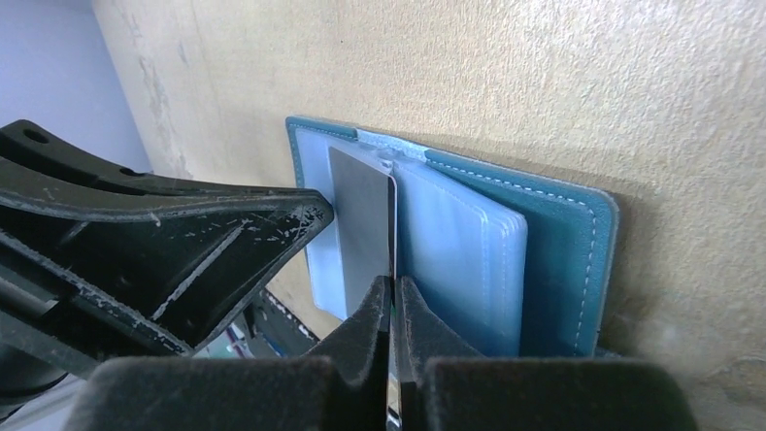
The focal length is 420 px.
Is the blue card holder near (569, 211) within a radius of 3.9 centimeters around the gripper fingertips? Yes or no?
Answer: no
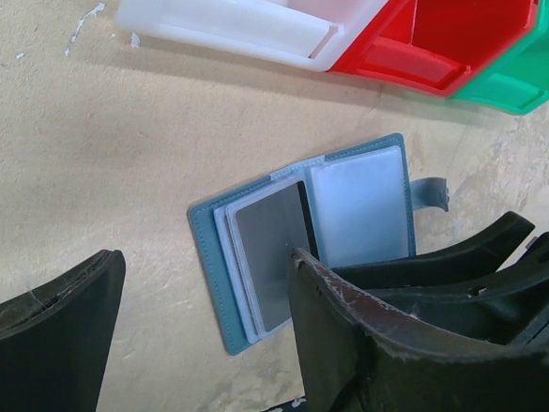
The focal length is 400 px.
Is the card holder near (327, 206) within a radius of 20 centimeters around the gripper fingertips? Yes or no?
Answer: yes
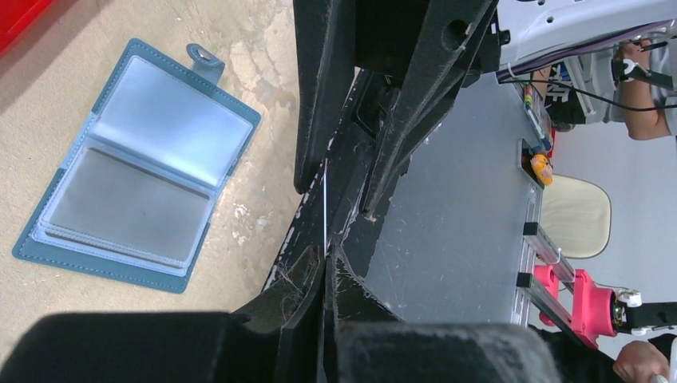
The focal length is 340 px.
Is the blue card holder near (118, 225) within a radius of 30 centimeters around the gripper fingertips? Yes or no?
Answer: yes
